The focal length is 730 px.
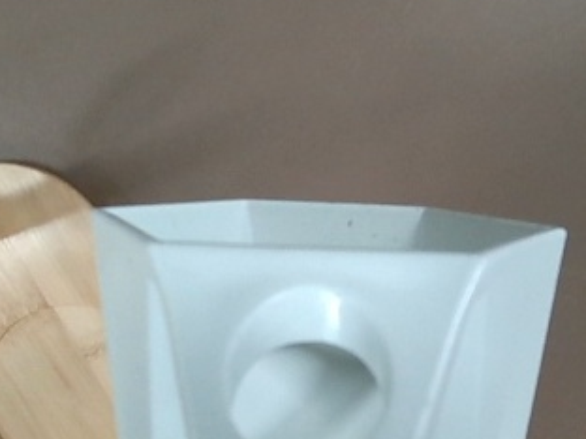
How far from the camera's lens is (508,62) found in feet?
1.483

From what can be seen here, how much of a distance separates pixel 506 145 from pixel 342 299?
15.33 inches

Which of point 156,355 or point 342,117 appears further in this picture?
point 342,117

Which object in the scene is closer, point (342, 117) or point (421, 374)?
point (421, 374)

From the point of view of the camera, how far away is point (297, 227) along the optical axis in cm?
17.8

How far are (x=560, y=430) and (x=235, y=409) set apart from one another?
442mm

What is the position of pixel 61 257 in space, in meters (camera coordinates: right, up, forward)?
(-0.137, -0.024, 0.450)

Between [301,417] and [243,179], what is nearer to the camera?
[301,417]

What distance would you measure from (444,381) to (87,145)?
0.391 m

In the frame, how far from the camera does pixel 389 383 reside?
0.097m

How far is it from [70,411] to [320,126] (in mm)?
237

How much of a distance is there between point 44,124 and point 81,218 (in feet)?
0.194

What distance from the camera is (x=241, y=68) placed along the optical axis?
0.452 meters

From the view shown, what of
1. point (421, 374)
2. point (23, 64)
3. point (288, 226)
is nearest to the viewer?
point (421, 374)

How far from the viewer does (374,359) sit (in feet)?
0.314

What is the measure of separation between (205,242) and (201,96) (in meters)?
0.370

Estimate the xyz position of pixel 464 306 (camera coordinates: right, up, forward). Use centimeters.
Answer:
(2.3, -1.2, 9.5)

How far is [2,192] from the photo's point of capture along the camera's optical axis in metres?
0.446

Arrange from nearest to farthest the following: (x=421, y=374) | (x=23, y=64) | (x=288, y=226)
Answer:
1. (x=421, y=374)
2. (x=288, y=226)
3. (x=23, y=64)

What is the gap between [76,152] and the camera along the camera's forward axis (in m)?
0.456

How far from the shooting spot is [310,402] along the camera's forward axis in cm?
9.9

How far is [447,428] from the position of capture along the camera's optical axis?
0.331 ft

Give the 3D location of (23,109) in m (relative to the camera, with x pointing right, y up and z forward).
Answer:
(-0.156, 0.062, 0.454)
